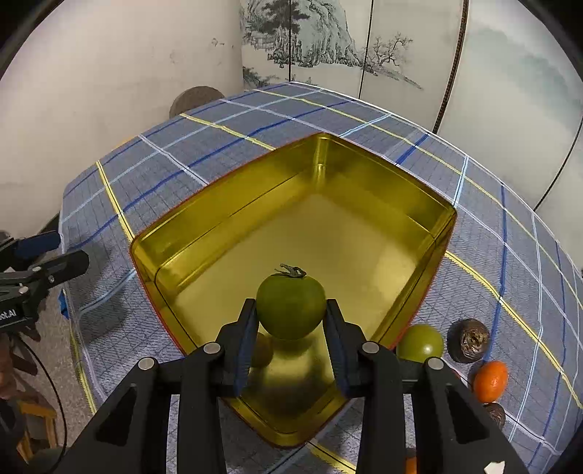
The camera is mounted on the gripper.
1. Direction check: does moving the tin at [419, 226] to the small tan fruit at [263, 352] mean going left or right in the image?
left
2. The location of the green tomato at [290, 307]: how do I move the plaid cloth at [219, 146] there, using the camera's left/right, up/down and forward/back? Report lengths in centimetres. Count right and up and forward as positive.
+10.8, -18.2, -20.5
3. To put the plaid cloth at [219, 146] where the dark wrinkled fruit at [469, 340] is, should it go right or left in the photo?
right
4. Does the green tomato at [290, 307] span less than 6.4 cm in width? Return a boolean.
true
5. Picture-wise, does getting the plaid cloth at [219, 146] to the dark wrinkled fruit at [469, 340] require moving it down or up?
down
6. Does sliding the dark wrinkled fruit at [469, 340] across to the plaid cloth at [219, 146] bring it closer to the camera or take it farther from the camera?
farther
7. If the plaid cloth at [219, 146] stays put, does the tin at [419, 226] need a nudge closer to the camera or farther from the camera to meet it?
farther
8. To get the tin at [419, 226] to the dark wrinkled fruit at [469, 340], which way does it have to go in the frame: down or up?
down
